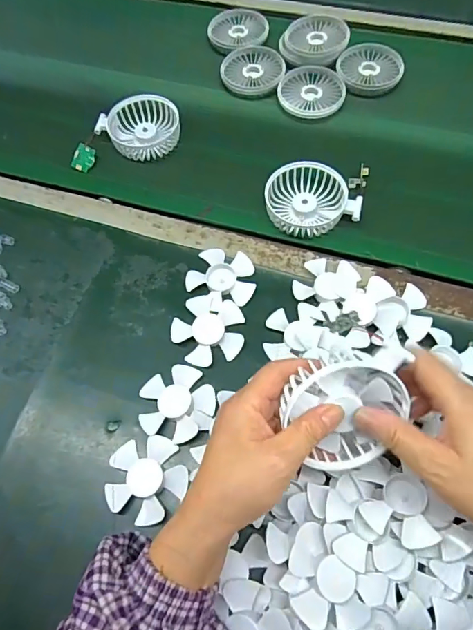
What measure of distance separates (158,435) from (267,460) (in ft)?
0.511

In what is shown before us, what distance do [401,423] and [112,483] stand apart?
0.253m

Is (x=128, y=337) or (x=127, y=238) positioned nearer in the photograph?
(x=128, y=337)

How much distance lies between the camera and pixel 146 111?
0.595 meters

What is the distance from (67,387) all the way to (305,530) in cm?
26.1

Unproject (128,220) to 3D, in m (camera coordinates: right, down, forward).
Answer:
(-0.128, -0.113, 0.536)

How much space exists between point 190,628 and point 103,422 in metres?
0.197

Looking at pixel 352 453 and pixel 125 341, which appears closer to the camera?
pixel 352 453

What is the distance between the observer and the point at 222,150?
0.602 metres

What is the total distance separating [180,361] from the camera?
0.446m

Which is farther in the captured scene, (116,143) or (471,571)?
(116,143)

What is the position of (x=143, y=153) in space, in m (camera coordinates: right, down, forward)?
(-0.121, -0.211, 0.586)

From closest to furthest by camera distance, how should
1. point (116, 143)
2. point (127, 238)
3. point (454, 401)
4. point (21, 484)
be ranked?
point (454, 401), point (21, 484), point (127, 238), point (116, 143)

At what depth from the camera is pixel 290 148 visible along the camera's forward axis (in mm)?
614

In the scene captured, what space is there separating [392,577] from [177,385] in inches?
9.41

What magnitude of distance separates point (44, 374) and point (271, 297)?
245mm

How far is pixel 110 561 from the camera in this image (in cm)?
30.1

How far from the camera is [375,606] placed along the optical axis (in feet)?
1.126

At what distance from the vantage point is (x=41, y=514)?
0.405 m

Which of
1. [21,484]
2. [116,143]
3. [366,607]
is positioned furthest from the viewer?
[116,143]

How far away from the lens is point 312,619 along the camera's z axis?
0.330 meters

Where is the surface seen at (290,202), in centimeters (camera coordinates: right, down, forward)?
(6.4, -13.3, 53.0)

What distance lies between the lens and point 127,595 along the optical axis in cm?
28.2
